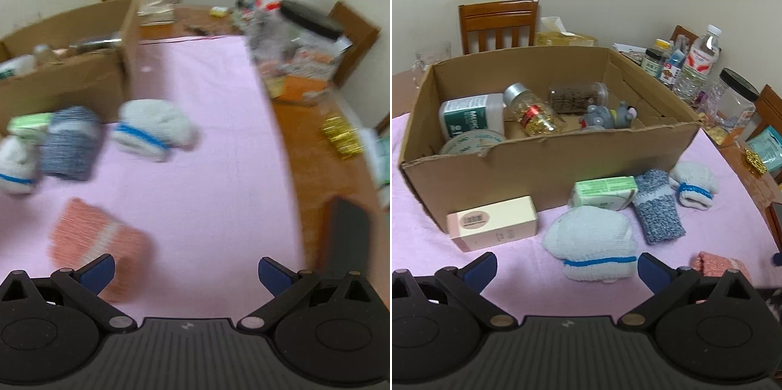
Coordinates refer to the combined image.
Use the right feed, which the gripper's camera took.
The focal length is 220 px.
> Does the spot at pixel x=649, y=70 appear closer to the camera than the blue-grey knitted sock roll at x=659, y=210 in this picture?
No.
> What's the length of the vector from the blue-grey knitted sock roll at x=659, y=210 to the green-and-white packet at x=604, y=189? Give it in centimetres.
Taking depth into account, the blue-grey knitted sock roll at x=659, y=210 and the green-and-white packet at x=604, y=189 are 5.8 centimetres apart.
> How far from the camera would you say the barcode sticker at x=475, y=220 is? Give it in centimetres.
By my estimate, the barcode sticker at x=475, y=220 is 16.9 centimetres from the camera.
> What's the distance from my viewpoint to the green label at x=471, y=115? Give it in centimetres.
The distance between the lens and the green label at x=471, y=115 is 22.7 centimetres.
> Which of the green-and-white packet at x=604, y=189 and the spot at pixel x=510, y=351 is at the greater distance from the camera?
Between the green-and-white packet at x=604, y=189 and the spot at pixel x=510, y=351, the one lying at greater depth is the green-and-white packet at x=604, y=189.
> What distance separates the open brown cardboard box at x=540, y=162 from the camera? Give it in centimetres.
Seen from the camera, the open brown cardboard box at x=540, y=162 lies at a depth of 16.3 centimetres.
> I'd like the distance from the camera to the spot at pixel x=399, y=224. Give it in centimetres.
The range from the camera to the spot at pixel x=399, y=224 is 18.1 centimetres.
> which one is more distant the spot at pixel x=582, y=99 or the spot at pixel x=402, y=186
Of the spot at pixel x=582, y=99 and the spot at pixel x=402, y=186, the one sitting further away is the spot at pixel x=582, y=99.
